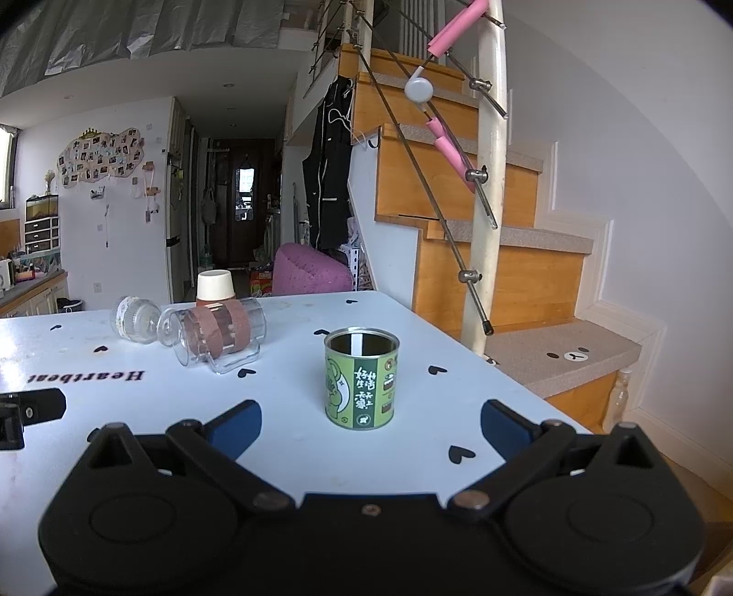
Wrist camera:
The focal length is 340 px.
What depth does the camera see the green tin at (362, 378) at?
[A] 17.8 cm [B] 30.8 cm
[B]
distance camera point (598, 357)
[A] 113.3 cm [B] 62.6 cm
[B]
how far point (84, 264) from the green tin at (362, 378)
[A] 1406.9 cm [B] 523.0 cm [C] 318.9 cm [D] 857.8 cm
[C]
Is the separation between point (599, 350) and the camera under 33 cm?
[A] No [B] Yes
[A]
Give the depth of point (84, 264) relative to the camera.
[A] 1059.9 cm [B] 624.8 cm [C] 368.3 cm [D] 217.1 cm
[D]
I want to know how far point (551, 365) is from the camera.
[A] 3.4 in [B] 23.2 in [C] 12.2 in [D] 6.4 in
[B]
